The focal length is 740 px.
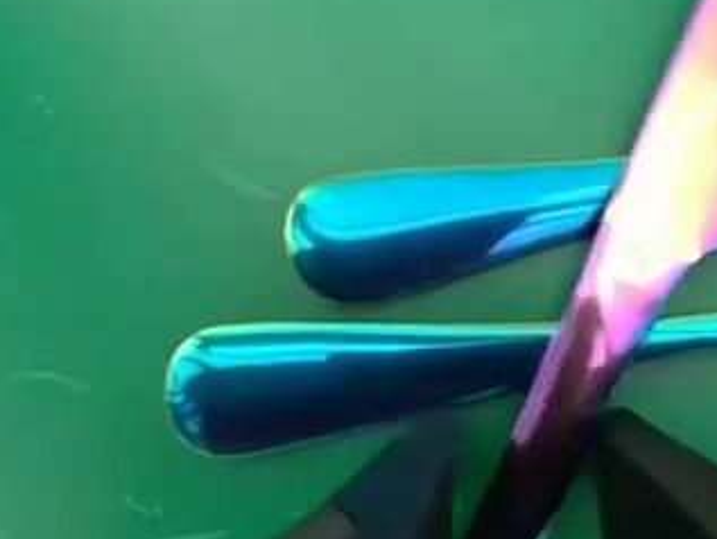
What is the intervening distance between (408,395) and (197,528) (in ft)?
0.104

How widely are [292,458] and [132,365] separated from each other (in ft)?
0.077

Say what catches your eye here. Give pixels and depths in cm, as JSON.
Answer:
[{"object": "green mat", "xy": [3, 103], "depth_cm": 10.0}, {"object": "pink-purple knife", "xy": [679, 193], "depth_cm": 8.3}]

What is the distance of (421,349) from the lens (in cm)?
9.1

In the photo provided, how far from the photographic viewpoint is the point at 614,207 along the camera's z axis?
8.6 cm

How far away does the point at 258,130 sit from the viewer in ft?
0.316

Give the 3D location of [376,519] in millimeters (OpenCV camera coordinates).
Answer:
(2, 24, 68)

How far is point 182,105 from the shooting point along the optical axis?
98 mm

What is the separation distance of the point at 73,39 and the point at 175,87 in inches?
0.56

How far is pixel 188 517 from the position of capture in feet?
0.311

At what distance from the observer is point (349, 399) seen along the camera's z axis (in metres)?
0.093

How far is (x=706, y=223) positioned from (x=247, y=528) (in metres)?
0.069

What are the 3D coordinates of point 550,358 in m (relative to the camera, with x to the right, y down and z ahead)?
(0.024, 0.011, 0.087)

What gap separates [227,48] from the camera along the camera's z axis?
0.319 ft

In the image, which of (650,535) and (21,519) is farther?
(21,519)

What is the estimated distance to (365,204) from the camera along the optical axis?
0.093 m
